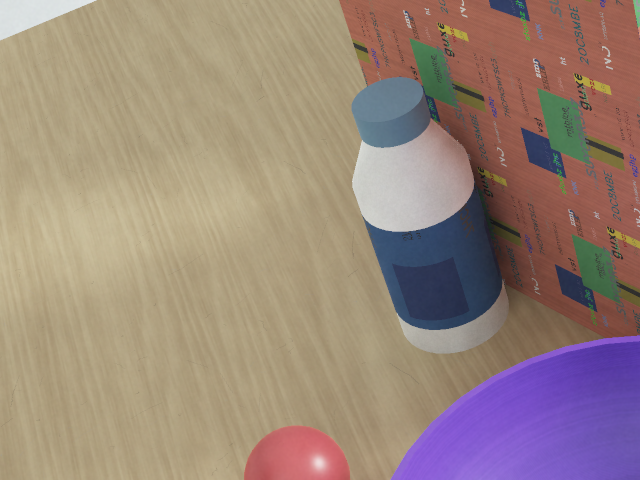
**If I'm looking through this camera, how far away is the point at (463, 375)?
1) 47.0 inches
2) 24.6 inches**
2

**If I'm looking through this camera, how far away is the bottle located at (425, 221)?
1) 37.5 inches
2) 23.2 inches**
2

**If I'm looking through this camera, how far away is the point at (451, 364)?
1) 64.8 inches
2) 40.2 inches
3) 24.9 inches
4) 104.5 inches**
3

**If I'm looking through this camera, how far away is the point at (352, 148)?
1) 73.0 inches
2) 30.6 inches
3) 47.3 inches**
2

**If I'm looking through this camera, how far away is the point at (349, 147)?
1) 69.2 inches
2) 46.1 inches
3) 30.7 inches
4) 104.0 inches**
3

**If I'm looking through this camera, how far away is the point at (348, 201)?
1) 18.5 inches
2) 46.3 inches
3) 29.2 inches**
3

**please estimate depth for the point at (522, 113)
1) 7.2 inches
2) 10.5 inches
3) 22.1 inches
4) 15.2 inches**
3

